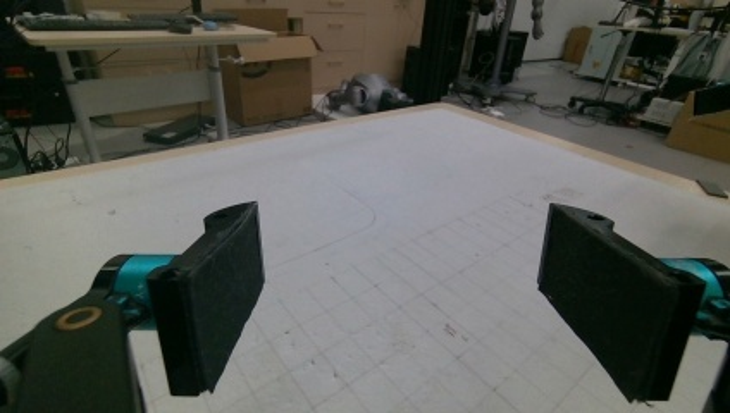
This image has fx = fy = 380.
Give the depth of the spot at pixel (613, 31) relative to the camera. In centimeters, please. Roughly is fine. 366 centimeters or so.
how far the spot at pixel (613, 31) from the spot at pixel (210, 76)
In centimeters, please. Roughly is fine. Approximately 386 centimeters.
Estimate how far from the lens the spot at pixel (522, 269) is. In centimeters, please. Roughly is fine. 28 centimeters.
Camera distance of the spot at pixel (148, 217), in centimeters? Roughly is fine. Around 31 centimeters.
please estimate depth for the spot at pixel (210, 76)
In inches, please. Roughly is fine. Looks like 71 inches.
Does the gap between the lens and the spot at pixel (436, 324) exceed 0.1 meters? yes
